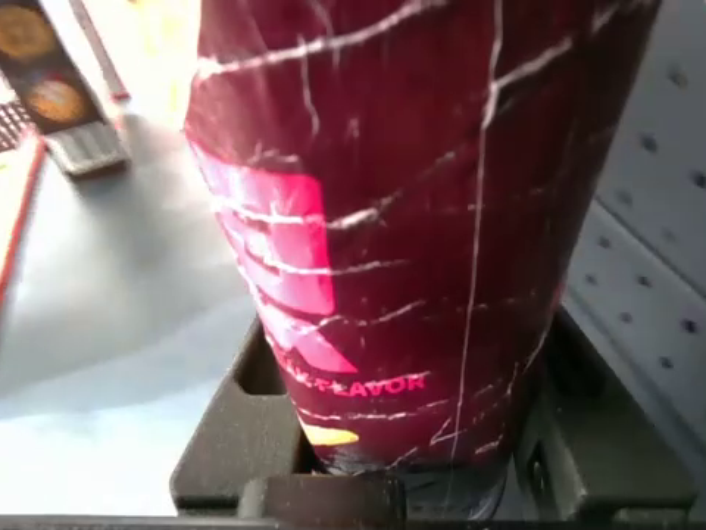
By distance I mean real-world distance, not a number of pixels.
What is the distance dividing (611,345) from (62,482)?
9.85 inches

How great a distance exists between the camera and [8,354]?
9.98 inches

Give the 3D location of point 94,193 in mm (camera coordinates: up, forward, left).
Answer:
(50, 344, 182)

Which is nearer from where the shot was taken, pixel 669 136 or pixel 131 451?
pixel 669 136

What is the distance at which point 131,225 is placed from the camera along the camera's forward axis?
318 millimetres

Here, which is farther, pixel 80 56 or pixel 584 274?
pixel 80 56

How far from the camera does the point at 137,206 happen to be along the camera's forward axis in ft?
1.090

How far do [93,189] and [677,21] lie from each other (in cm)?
35.2

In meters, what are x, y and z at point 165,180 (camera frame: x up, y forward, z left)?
(0.061, 0.350, 0.134)

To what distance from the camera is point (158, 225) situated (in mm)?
316

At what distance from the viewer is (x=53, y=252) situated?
0.306 m

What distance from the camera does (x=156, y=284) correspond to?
281 mm

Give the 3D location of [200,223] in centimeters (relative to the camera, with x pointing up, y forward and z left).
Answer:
(2.7, 31.7, 9.9)

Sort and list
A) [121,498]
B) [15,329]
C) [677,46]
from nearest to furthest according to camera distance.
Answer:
[677,46]
[121,498]
[15,329]

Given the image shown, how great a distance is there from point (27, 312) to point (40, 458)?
0.094m

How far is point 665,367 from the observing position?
193 millimetres

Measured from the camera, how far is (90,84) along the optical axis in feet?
1.037

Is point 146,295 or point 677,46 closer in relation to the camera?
point 677,46

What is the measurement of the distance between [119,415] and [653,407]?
24.0 centimetres

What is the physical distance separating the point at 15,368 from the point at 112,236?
9.8cm

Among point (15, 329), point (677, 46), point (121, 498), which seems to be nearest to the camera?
point (677, 46)

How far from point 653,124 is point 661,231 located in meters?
0.041

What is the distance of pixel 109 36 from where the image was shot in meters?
0.416
